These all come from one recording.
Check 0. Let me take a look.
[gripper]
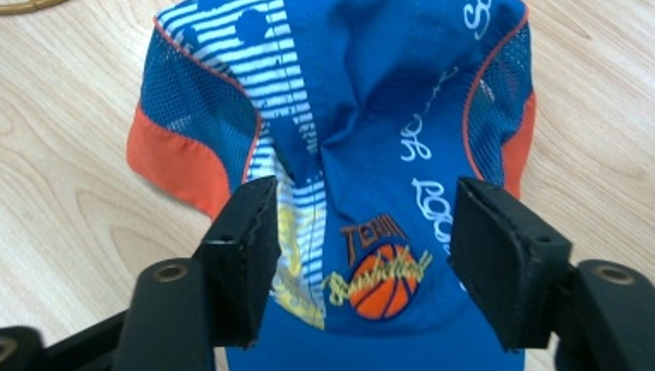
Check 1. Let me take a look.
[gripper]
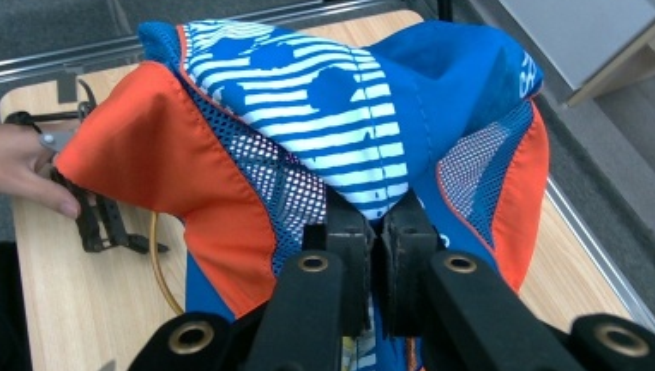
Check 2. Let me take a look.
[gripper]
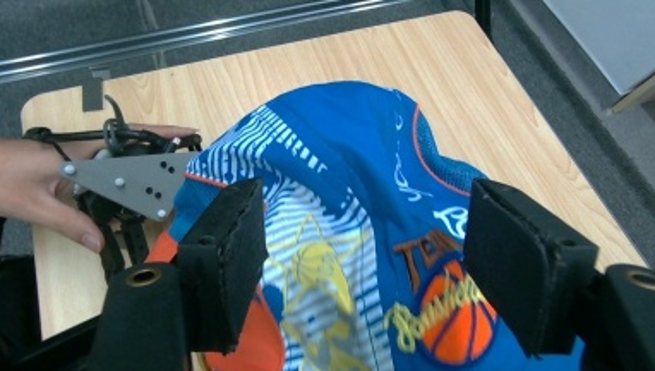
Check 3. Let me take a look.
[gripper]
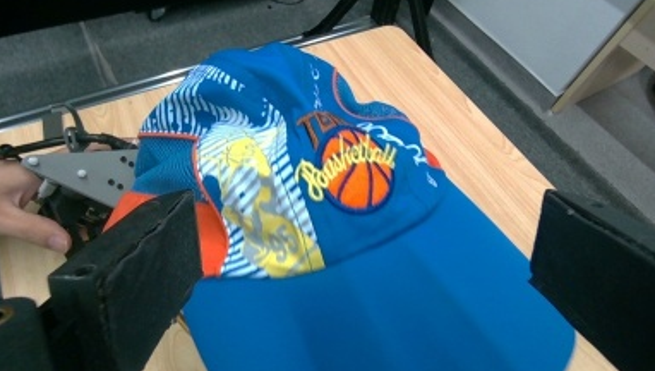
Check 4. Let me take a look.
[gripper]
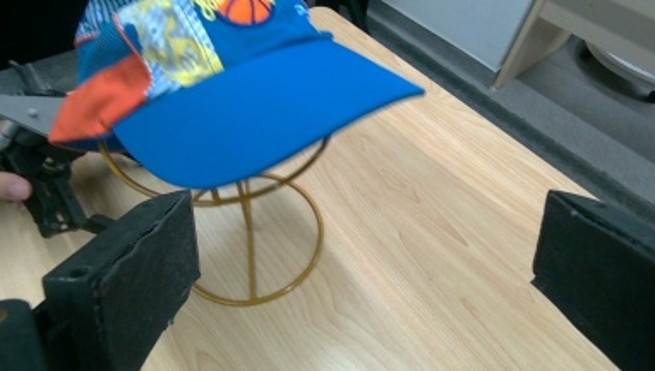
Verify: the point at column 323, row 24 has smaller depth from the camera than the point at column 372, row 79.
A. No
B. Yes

A

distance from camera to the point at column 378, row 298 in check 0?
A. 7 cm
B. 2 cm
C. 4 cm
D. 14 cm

D

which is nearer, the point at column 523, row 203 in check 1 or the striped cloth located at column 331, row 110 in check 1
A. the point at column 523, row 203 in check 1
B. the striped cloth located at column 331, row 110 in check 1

B

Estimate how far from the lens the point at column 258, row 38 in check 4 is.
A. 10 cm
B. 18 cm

B

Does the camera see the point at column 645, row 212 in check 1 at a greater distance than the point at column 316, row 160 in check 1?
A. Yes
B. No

A

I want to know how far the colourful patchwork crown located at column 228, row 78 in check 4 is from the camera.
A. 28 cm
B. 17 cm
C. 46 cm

B

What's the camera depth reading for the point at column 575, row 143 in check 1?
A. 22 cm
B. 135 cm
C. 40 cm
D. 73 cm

B

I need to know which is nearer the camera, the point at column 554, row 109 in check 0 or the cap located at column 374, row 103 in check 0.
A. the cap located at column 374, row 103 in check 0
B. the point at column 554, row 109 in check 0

A

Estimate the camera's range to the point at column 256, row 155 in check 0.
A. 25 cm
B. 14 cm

B

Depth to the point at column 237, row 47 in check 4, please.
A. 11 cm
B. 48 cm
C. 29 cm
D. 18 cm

D

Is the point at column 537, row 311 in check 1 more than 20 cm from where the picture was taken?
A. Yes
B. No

A

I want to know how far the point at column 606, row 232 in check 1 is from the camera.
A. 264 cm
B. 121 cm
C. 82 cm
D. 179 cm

B

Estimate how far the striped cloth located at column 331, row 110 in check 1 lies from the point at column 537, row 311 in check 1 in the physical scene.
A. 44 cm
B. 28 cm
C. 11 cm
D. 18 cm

A

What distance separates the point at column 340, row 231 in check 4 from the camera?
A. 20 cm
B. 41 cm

B

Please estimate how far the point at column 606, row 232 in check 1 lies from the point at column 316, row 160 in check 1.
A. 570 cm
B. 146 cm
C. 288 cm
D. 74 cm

B

